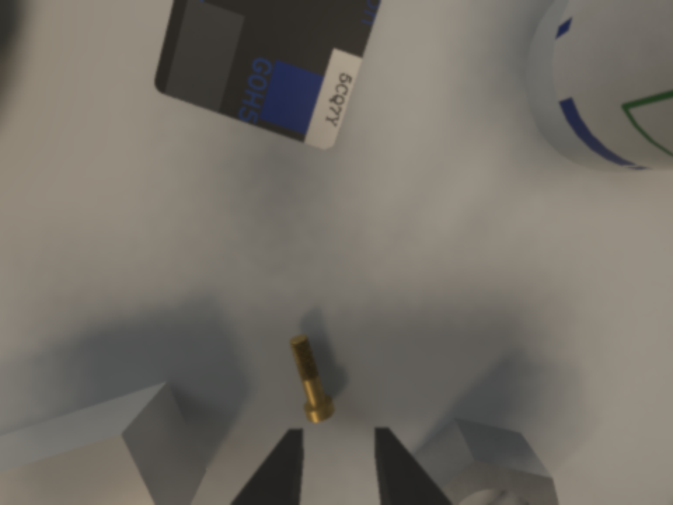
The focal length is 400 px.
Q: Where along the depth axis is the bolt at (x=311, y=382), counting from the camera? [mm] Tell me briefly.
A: It's about 121 mm away.
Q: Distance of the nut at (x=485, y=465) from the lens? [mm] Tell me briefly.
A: About 110 mm.
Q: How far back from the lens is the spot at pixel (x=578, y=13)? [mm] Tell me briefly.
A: That's 88 mm.
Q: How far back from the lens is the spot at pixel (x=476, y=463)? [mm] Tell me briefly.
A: Depth: 110 mm.
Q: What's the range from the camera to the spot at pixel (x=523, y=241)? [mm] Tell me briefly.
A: It's about 120 mm away.
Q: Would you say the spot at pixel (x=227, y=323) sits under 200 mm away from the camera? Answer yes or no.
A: yes
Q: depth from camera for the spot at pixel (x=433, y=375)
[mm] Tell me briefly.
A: Its depth is about 128 mm.
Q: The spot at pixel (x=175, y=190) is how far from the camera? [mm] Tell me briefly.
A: It's roughly 119 mm from the lens.
